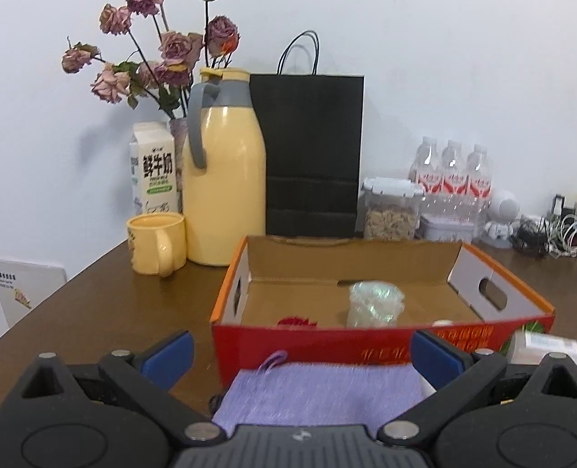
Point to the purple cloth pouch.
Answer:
[324, 393]

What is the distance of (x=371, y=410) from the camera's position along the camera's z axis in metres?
0.20

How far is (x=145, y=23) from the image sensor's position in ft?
2.17

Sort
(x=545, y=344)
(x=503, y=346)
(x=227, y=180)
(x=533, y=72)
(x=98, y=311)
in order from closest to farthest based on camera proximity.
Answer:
(x=545, y=344) < (x=503, y=346) < (x=98, y=311) < (x=227, y=180) < (x=533, y=72)

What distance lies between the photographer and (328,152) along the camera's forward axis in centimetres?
62.0

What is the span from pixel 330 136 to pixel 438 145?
0.28 meters

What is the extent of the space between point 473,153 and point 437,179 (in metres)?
0.12

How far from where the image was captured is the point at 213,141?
487mm

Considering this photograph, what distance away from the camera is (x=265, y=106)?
61.5 centimetres

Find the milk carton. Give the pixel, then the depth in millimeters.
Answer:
[154, 172], 589 millimeters

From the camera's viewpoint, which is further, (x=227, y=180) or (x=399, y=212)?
(x=399, y=212)

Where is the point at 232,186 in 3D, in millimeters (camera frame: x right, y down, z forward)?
(-85, -72, 514)

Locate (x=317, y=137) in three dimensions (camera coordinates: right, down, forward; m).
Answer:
(0.053, -0.180, 0.616)

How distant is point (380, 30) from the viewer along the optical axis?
0.64 metres

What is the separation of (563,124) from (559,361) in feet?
3.01

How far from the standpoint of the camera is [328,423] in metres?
0.19

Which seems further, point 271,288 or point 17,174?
point 17,174

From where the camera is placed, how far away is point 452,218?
0.66 m

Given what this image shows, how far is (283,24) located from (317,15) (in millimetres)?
79

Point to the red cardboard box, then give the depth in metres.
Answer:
(351, 343), 0.252 metres
